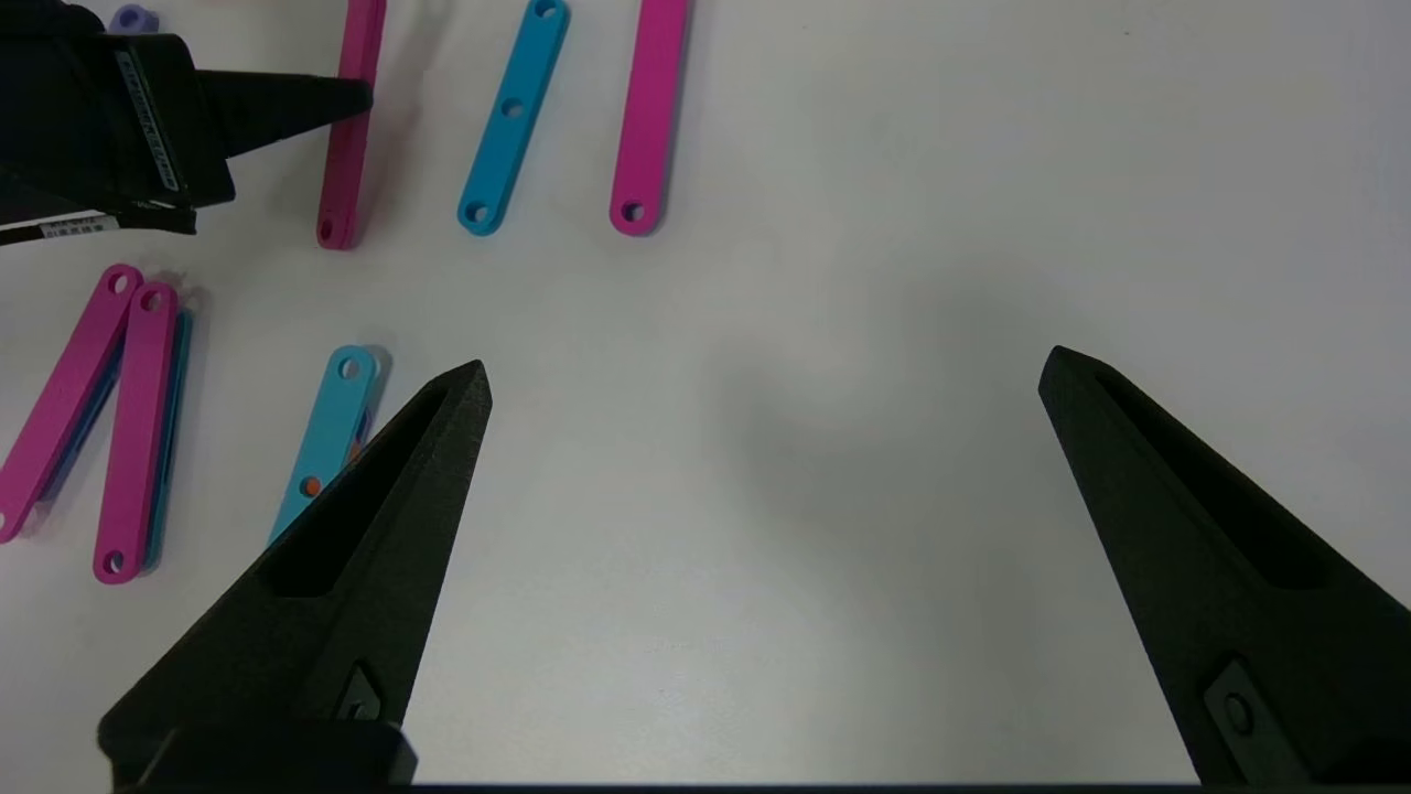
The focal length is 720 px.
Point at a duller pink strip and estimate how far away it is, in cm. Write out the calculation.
Position in the image: (125, 519)
Opposite edges: (116, 584), (159, 283)
Apparent span = sqrt((159 - 116)^2 + (584 - 283)^2) = 304 px
Real span: about 13.0 cm
Depth = focal length * real span / apparent span = 720 * 13.0 / 304 = 30.8 cm
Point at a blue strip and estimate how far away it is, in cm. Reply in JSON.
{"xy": [536, 47], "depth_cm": 31.9}
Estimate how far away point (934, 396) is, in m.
0.274
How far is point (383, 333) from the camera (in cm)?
30.8
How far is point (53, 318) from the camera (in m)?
0.331
